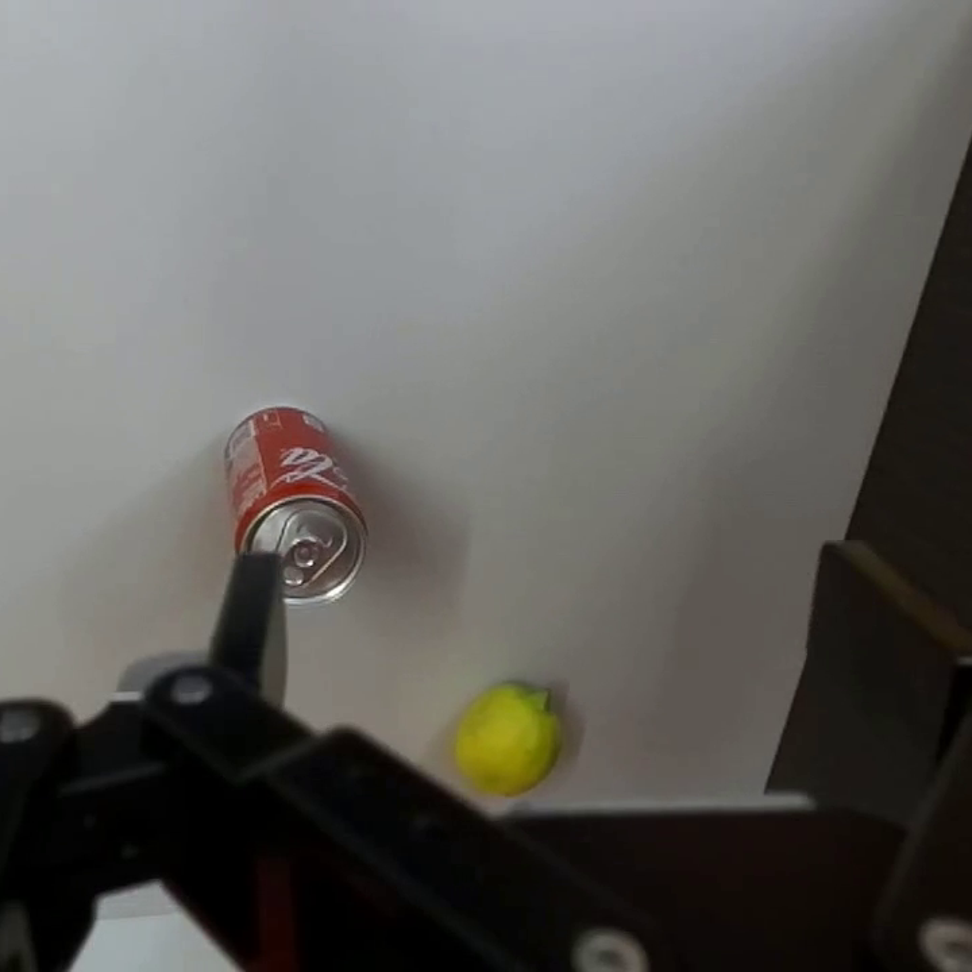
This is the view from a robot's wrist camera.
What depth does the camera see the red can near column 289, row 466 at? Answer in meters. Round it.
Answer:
Roughly 0.43 meters.
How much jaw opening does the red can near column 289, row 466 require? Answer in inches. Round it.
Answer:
Roughly 2 inches.
